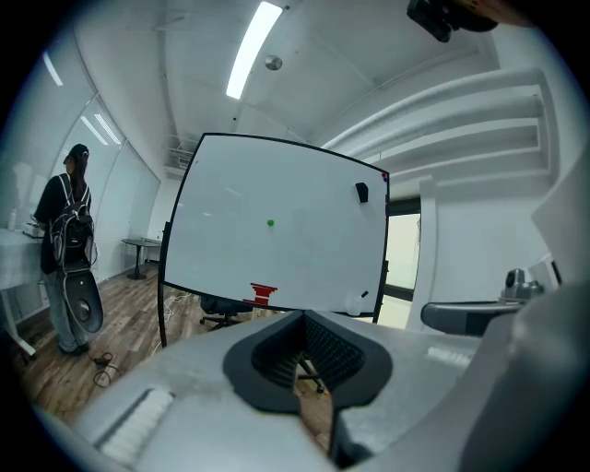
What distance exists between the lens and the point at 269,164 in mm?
669

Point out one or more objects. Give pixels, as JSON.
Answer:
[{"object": "backpack", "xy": [69, 248]}]

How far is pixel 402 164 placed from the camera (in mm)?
830

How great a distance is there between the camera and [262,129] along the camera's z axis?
1.98 meters

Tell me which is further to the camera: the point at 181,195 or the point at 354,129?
the point at 354,129

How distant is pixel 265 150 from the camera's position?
672 mm

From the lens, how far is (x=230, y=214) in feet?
2.04

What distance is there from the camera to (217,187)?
0.62 m

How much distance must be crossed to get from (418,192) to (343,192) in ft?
2.33

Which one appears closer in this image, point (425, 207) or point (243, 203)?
point (243, 203)

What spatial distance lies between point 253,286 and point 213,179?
574mm

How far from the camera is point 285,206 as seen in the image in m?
0.66

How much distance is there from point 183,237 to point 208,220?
0.523 feet

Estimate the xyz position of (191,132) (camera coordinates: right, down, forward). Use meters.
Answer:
(-2.307, -2.306, 2.154)

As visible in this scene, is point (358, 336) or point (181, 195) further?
point (181, 195)

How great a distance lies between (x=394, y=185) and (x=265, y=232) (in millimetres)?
1030

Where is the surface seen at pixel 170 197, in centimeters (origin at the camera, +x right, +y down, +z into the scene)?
(-378.0, -119.6, 320.3)

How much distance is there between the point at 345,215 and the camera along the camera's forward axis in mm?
702
